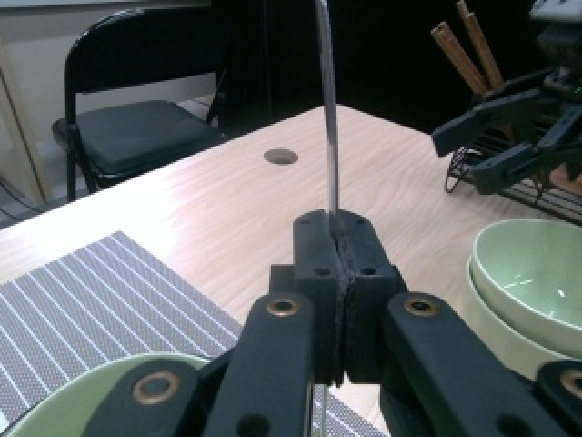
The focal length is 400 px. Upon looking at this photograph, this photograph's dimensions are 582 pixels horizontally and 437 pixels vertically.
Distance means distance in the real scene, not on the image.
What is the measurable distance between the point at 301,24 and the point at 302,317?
152.1 cm

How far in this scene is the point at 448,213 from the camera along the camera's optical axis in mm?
478

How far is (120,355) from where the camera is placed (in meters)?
0.290

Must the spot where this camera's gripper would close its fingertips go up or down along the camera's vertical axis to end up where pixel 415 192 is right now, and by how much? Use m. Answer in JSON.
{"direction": "up", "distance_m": 0.042}

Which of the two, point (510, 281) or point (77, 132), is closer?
point (510, 281)

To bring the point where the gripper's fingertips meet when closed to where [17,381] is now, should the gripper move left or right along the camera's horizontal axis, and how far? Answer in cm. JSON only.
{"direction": "left", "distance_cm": 19.6}

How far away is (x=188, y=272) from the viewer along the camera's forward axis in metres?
0.362

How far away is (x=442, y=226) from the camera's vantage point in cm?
45.4

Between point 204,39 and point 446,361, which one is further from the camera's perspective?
point 204,39

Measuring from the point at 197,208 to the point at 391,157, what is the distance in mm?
303

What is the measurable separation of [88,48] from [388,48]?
2.729 ft

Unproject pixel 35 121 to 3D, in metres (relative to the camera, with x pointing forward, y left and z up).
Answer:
(1.359, 0.887, 0.338)

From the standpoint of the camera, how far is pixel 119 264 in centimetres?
36.4

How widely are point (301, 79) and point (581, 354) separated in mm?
1447

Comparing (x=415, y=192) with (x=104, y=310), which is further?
(x=415, y=192)

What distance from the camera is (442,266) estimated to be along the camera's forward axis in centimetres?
39.7

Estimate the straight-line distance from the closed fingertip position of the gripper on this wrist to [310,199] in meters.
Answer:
0.366

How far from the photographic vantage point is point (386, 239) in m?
0.426

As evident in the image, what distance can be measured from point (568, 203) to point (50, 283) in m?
0.590

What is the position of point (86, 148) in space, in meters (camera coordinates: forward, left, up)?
(1.002, 0.522, 0.179)

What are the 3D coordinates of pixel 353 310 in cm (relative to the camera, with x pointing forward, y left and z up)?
(7.9, -1.3, -1.8)

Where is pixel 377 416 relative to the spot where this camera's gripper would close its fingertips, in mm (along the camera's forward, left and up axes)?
(153, -49, -127)

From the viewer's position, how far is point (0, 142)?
51.40 inches

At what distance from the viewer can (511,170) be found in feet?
0.872

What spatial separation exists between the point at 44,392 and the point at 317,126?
20.72 inches

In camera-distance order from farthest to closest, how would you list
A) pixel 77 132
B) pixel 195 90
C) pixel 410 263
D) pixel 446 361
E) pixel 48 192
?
1. pixel 195 90
2. pixel 48 192
3. pixel 77 132
4. pixel 410 263
5. pixel 446 361

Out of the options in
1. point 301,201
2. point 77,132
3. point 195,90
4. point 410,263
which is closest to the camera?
point 410,263
